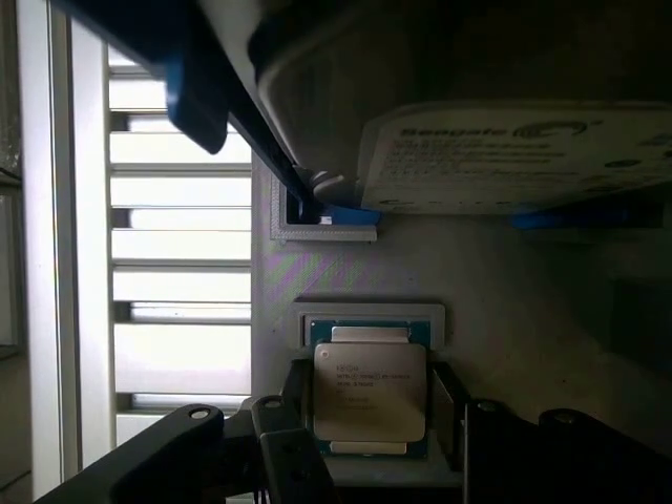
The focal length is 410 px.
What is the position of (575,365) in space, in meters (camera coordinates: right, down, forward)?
(0.096, 0.043, 0.162)

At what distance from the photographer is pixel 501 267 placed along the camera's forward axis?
0.16m

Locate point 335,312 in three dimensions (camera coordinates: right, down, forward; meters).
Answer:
(0.000, 0.021, 0.156)

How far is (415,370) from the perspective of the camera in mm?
146

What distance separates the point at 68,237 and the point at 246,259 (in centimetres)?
7.8

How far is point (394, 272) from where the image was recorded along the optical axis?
0.16m

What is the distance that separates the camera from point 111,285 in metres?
0.18

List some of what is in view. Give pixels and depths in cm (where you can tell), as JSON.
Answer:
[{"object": "labelled drive", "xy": [516, 158]}, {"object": "cpu", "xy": [370, 386], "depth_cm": 14.7}]

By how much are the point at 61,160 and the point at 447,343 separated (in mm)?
178

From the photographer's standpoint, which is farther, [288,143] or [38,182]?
[38,182]

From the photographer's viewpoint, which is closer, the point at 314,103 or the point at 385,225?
the point at 314,103

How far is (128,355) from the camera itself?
0.18 m

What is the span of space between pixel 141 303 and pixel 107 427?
57mm

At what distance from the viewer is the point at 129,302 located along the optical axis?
0.581 feet

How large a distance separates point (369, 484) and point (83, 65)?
208mm

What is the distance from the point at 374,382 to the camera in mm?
147

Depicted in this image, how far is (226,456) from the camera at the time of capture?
0.317 ft

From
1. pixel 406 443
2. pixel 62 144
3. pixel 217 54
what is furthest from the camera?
pixel 62 144
